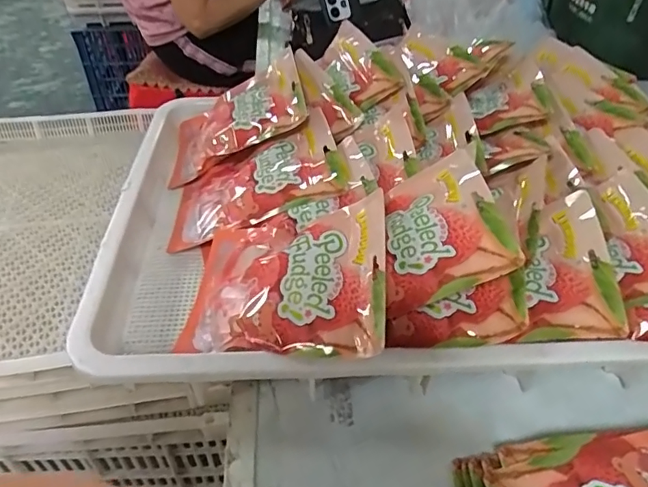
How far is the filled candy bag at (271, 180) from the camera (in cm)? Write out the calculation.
Opposite edges: (167, 248), (344, 157)
Actual size ≈ 23.9 cm
Size in pixels = sqrt((344 - 167)^2 + (248 - 157)^2) = 199 px
Focal length ≈ 510 px
Distance = focal length * actual size / size in pixels = 510 * 23.9 / 199 = 61.3 cm
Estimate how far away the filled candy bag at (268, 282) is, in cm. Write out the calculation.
Opposite edges: (177, 339), (385, 338)
Actual size ≈ 19.3 cm
Size in pixels = sqrt((385 - 177)^2 + (339 - 338)^2) = 208 px
Distance = focal length * actual size / size in pixels = 510 * 19.3 / 208 = 47.3 cm
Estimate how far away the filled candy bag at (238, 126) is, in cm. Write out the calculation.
Opposite edges: (169, 183), (302, 88)
Actual size ≈ 21.9 cm
Size in pixels = sqrt((302 - 169)^2 + (183 - 88)^2) = 163 px
Distance = focal length * actual size / size in pixels = 510 * 21.9 / 163 = 68.5 cm
